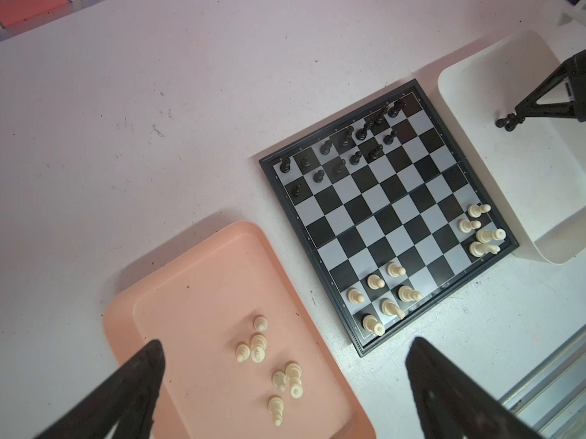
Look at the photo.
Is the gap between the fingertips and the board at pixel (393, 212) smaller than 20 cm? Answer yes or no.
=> no
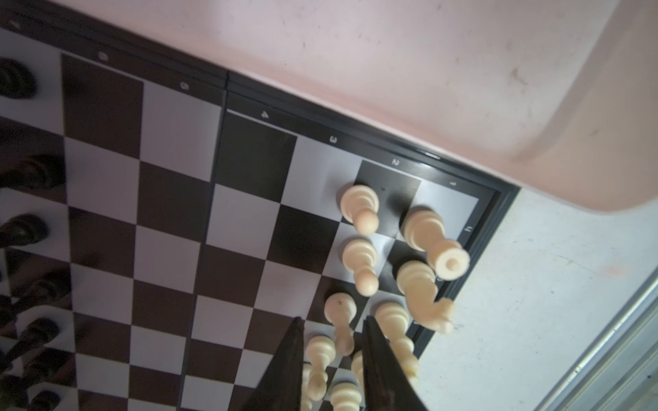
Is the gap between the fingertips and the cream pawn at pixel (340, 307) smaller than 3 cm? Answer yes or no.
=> yes
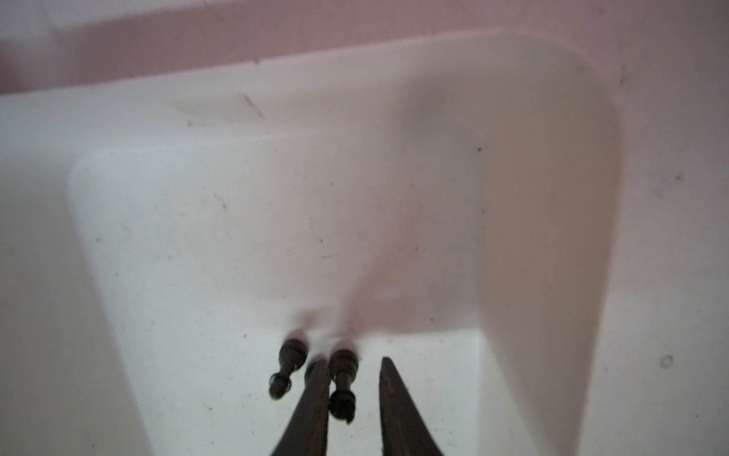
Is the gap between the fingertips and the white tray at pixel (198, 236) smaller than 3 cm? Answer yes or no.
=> no
